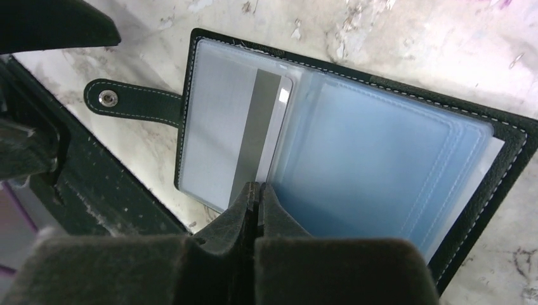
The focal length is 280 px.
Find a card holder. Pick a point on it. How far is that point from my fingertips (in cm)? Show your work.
Where the fingertips would meet: at (260, 189), depth ~ 14.9 cm
Card holder: at (387, 159), depth ~ 11.8 cm
Forward = object depth - fingertip depth = 11.8 - 14.9 = -3.1 cm
Right of the fingertips ~ 5.6 cm
Down from the fingertips ~ -1.7 cm
Straight-line distance = sqrt(forward**2 + right**2 + down**2) = sqrt((-3.1)**2 + 5.6**2 + (-1.7)**2) = 6.6 cm
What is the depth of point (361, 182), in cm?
12.5
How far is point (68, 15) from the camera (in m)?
0.130
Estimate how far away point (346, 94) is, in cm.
12.2
